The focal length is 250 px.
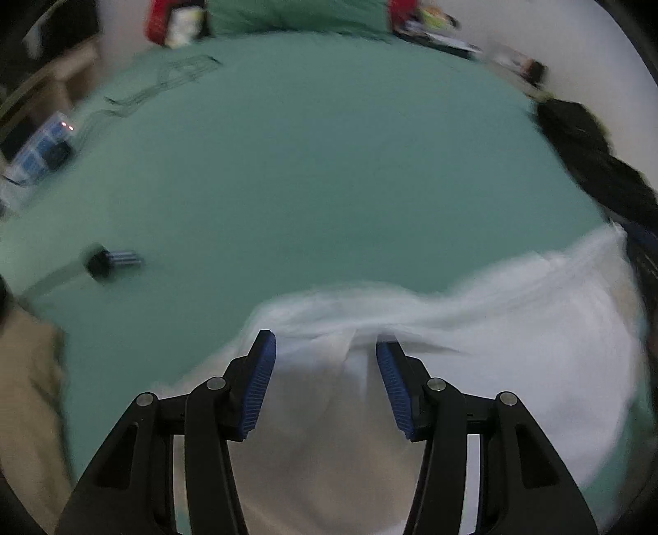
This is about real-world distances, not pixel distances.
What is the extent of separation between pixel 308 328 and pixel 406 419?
3.25 inches

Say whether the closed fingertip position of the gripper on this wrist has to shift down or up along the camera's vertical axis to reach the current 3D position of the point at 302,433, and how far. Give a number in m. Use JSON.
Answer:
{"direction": "down", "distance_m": 0.054}

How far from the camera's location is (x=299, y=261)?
16.2 cm

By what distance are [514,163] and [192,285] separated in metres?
0.405

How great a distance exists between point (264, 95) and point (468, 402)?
36.7 cm

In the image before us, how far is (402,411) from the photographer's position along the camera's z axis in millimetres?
73

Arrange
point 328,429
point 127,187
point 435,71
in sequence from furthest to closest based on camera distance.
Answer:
point 435,71
point 127,187
point 328,429

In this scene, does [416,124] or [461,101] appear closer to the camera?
[416,124]

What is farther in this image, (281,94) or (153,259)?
(281,94)

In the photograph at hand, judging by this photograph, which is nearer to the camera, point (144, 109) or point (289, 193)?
point (289, 193)

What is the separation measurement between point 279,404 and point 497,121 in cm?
54.0

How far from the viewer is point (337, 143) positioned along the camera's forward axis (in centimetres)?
22.5

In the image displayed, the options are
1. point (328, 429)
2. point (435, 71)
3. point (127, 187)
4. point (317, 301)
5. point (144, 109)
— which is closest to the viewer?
point (328, 429)

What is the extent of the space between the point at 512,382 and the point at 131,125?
513 mm

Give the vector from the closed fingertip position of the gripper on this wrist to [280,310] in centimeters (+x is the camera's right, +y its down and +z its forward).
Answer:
(-2.6, -1.1, 1.5)

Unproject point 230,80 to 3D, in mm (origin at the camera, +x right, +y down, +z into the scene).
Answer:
(-154, -303, 302)

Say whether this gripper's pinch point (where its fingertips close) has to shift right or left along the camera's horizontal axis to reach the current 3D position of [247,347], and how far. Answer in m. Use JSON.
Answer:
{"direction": "left", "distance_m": 0.044}

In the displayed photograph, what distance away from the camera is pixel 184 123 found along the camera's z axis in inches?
9.29

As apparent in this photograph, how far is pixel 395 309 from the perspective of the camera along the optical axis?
0.493ft

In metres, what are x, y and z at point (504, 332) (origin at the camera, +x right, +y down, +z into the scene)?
(0.123, 0.044, 0.140)

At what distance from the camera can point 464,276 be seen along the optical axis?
0.167m

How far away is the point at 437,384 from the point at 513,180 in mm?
298

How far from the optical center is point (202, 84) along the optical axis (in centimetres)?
29.7

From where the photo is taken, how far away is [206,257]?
15.8 centimetres

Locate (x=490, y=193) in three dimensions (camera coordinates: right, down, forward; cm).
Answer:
(17.4, -8.0, 21.9)

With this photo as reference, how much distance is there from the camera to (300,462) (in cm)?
10.8

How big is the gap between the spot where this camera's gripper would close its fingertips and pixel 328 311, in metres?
0.020
